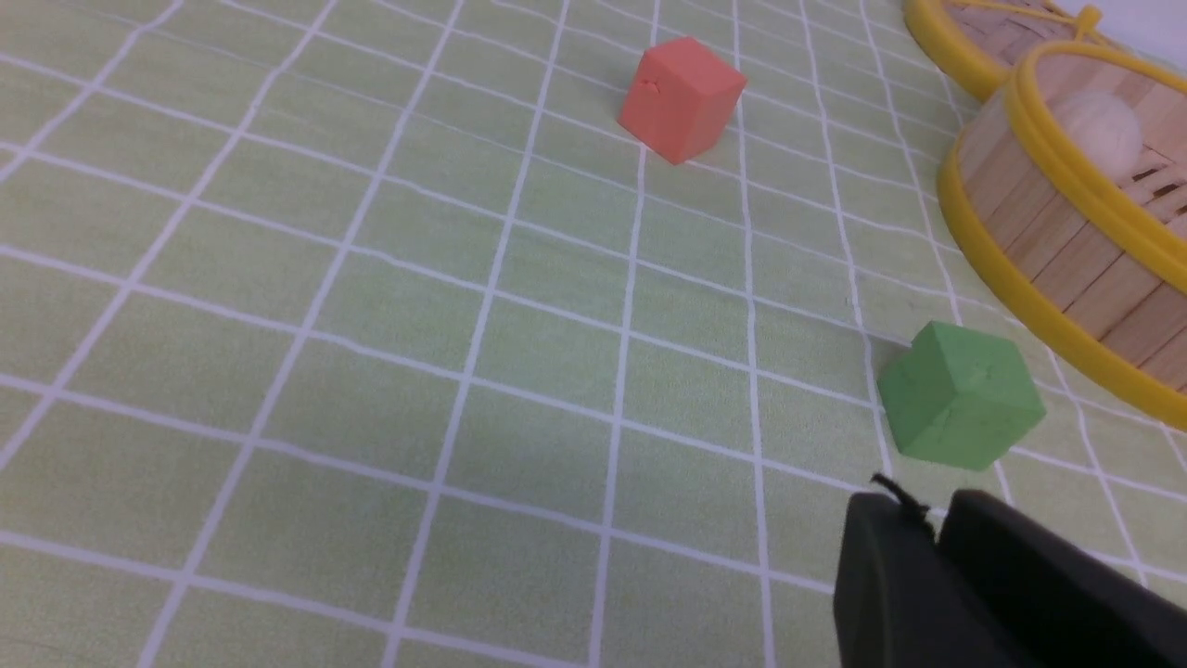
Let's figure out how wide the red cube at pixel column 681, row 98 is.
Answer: 5 cm
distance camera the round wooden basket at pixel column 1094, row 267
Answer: 35 cm
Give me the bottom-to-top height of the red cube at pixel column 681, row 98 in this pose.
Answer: 4 cm
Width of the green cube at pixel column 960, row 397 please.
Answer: 5 cm
